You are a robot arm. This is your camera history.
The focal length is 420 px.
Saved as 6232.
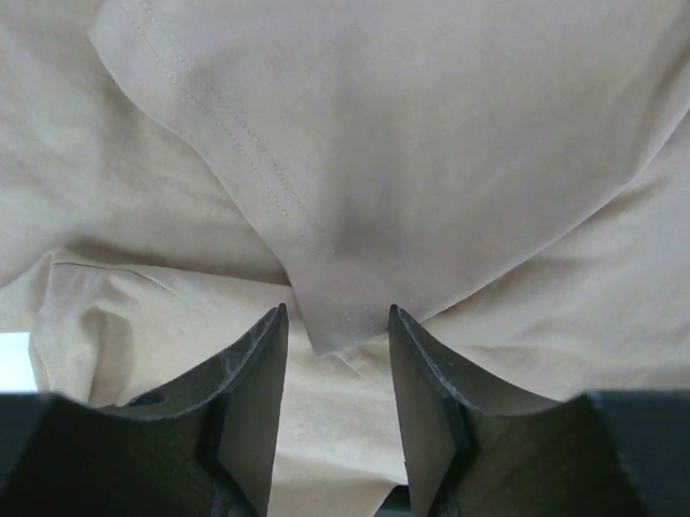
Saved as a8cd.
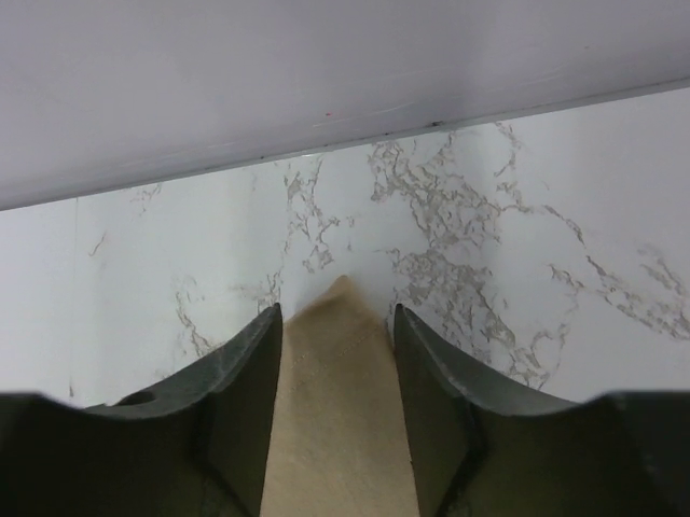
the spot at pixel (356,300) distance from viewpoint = 16.0 centimetres
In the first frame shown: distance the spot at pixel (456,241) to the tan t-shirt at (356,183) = 4.8 centimetres
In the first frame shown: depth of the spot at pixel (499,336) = 18.3 centimetres
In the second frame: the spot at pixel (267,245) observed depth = 17.3 centimetres
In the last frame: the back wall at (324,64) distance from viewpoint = 13.5 centimetres
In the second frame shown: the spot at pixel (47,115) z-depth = 15.3 centimetres
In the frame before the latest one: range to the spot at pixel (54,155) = 17.0 centimetres
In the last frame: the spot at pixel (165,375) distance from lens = 17.6 centimetres
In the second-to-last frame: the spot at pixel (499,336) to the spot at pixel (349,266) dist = 7.2 centimetres
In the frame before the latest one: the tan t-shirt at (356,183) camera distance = 17.0 centimetres
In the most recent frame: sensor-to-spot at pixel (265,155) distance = 18.1 centimetres
